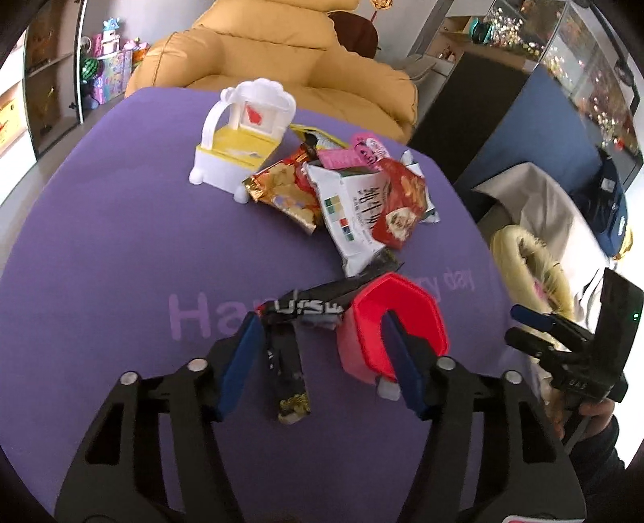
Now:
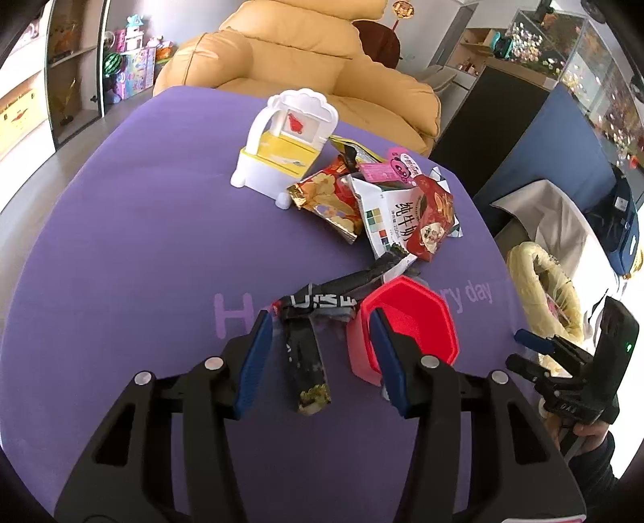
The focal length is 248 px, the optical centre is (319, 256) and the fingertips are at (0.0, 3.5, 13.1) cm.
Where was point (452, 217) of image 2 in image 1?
[424, 202]
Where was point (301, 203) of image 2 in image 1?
[258, 196]
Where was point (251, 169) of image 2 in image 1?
[208, 165]
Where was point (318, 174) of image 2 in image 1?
[276, 164]
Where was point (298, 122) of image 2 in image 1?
[257, 113]
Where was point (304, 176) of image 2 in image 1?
[261, 168]
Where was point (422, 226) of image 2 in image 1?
[388, 212]
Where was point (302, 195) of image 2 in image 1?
[259, 187]
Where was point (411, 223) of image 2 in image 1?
[377, 210]
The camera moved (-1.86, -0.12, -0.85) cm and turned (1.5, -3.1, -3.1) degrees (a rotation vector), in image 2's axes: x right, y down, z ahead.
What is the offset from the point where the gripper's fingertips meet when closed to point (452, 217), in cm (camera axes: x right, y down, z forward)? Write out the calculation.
In image 1: (424, 202)
Lens distortion: too large to triangulate
Depth by eye ~ 20.6 cm
Right of the camera ~ 12.4 cm
Down from the camera ~ -3.6 cm
From the fingertips = (right, down, depth) - fingertips = (12.4, -3.6, 20.6) - (0.0, 3.5, 13.1) = (12.4, -7.1, 7.5) cm
Would closing now pinch that exact spot? no
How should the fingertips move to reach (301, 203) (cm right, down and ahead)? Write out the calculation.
In image 1: (258, 196)
Lens distortion: too large to triangulate
Depth by eye ~ 17.9 cm
Right of the camera = (x - centre x) * depth / focal length = (301 - 319) * 17.9 / 248 = -1.3 cm
Down from the camera = (y - centre y) * depth / focal length = (203 - 256) * 17.9 / 248 = -3.8 cm
From the fingertips = (right, down, depth) - fingertips = (-1.3, -3.8, 17.9) - (0.0, 3.5, 13.1) = (-1.3, -7.3, 4.8) cm
Would closing now pinch that exact spot? no
